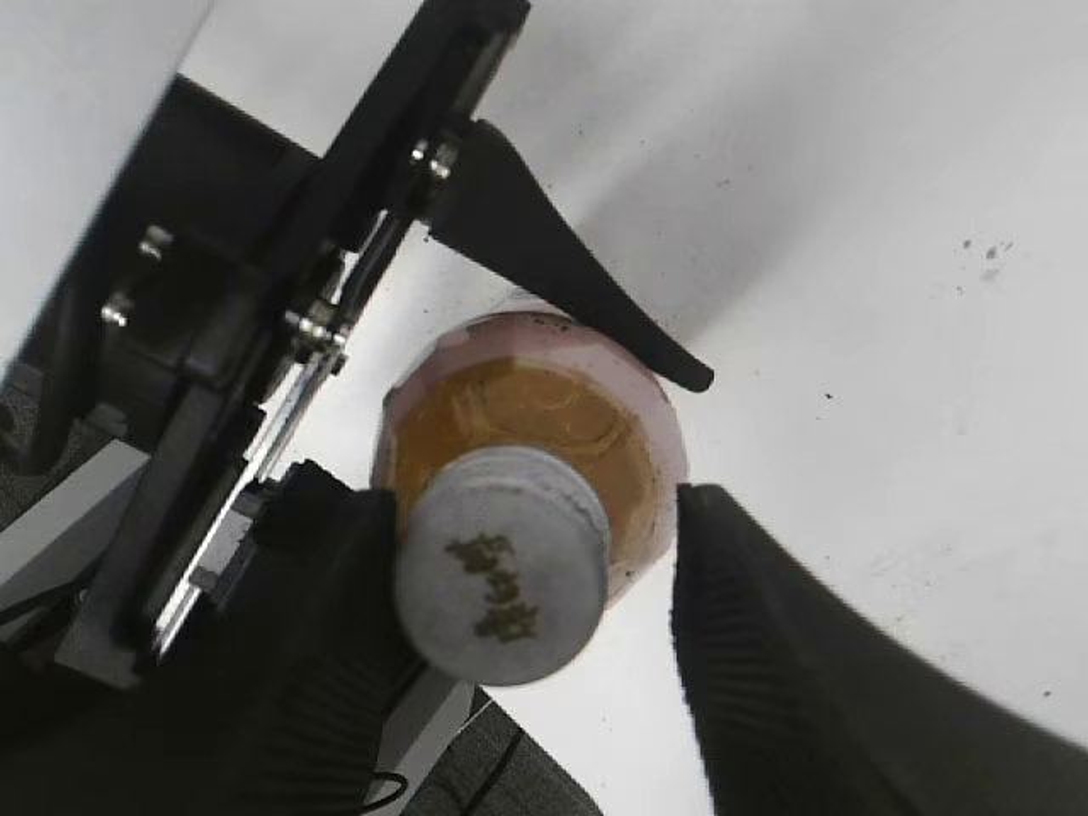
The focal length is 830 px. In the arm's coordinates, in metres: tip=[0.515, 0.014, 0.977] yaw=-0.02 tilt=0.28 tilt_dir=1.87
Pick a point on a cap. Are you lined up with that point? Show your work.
Cap: at (500, 568)
Going straight down, the gripper lands at: (540, 551)
Gap right in the picture ~ -0.004 m
Gap up in the picture ~ 0.003 m
Picture right, in the arm's axes = (cos(yaw), sin(yaw)) = (cos(-0.02), sin(-0.02)) = (1.000, -0.020)
Picture up, in the arm's axes = (-sin(yaw), cos(yaw)) = (0.020, 1.000)
Move = gap right * picture right + gap up * picture up = -0.004 * (1.000, -0.020) + 0.003 * (0.020, 1.000) = (-0.004, 0.003) m
Target = tip + move = (0.515, 0.014) + (-0.004, 0.003) = (0.511, 0.017) m
Length of the move = sqrt((-0.004)**2 + 0.003**2) = 0.005 m
Lined up (within 0.02 m)? 0.005 < 0.02, so yes
